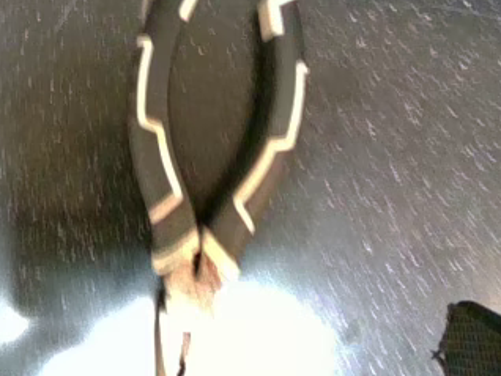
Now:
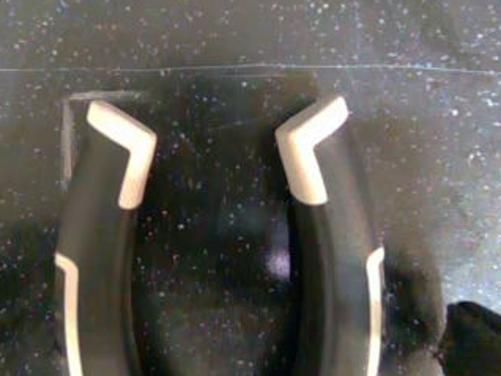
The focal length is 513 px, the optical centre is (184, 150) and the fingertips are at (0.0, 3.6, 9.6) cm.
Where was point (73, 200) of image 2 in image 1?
[154, 9]
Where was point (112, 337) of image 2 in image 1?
[164, 86]
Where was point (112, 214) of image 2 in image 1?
[174, 21]
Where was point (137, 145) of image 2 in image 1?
out of view
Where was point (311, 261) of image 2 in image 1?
[269, 68]
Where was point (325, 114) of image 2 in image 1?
out of view
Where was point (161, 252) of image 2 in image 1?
[187, 66]
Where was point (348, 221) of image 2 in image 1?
[291, 47]
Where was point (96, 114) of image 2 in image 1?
out of view
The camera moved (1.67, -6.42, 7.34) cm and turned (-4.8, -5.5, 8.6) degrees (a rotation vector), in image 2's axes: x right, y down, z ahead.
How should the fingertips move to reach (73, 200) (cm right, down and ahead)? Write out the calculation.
Match in image 1: (154, 9)
Lens distortion: small
Without the rotation = (154, 9) rotated by (4.8, 5.5, -8.6) degrees = (178, -35)
Parallax in y = -35 − 200 = -235 px
Pixels from centre = -35 − 150 = -185 px
Depth = (focal length × move down − pixels from centre × move ahead) ÷ parallax = (513 × (-6.42) − (-185) × 7.34) ÷ (-235) = (-3293.46 − (-1357.9)) ÷ (-235) = -1935.56 ÷ (-235) = 8.2 cm
Right of the camera = (x − centre x) × depth ÷ focal length = (73 − 184) × 8.2 ÷ 513 = -1.8 cm
Down from the camera = (y − centre y) × depth ÷ focal length = (200 − 150) × 8.2 ÷ 513 = 0.8 cm
From the fingertips = (right, down, depth) − fingertips = (-1.8, 0.8, 8.2) − (0.0, 3.6, 9.6) = (-1.8, -2.8, -1.4) cm
Between the fingers? no
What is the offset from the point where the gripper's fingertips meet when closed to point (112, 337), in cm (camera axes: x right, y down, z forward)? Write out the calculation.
Match in image 1: (164, 86)
Lens distortion: small
Without the rotation = (164, 86) rotated by (4.8, 5.5, -8.6) degrees = (200, 42)
Parallax in y = 42 − 337 = -295 px
Pixels from centre = 42 − 150 = -108 px
Depth = (focal length × move down − pixels from centre × move ahead) ÷ parallax = (513 × (-6.42) − (-108) × 7.34) ÷ (-295) = (-3293.46 − (-792.72)) ÷ (-295) = -2500.74 ÷ (-295) = 8.5 cm
Right of the camera = (x − centre x) × depth ÷ focal length = (112 − 184) × 8.5 ÷ 513 = -1.2 cm
Down from the camera = (y − centre y) × depth ÷ focal length = (337 − 150) × 8.5 ÷ 513 = 3.1 cm
From the fingertips = (right, down, depth) − fingertips = (-1.2, 3.1, 8.5) − (0.0, 3.6, 9.6) = (-1.2, -0.5, -1.1) cm
Between the fingers? yes
